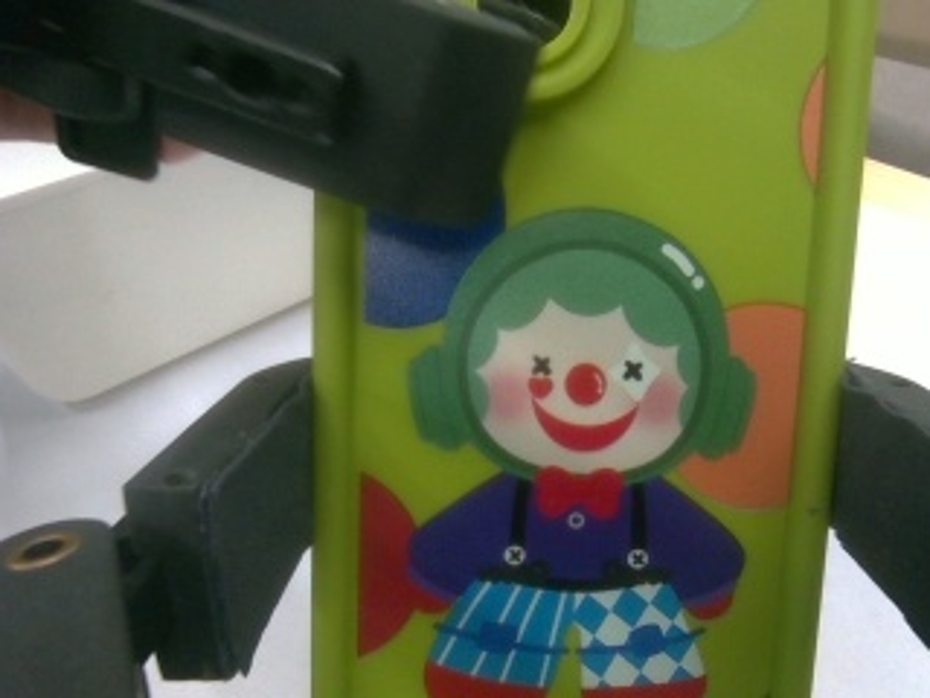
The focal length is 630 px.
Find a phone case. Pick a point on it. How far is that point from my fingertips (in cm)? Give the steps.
Where the fingertips would meet: at (563, 385), depth ≈ 11.2 cm
Phone case: at (579, 353), depth ≈ 7.9 cm
Forward = object depth - fingertip depth = 7.9 - 11.2 = -3.3 cm
Right of the fingertips ≈ 0.0 cm
Down from the fingertips ≈ -0.6 cm
Total distance = √(forward² + right² + down²) = √((-3.3)² + 0.0² + (-0.6)²) = 3.4 cm
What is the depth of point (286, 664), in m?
0.184
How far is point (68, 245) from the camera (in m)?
0.222
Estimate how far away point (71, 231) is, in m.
0.219
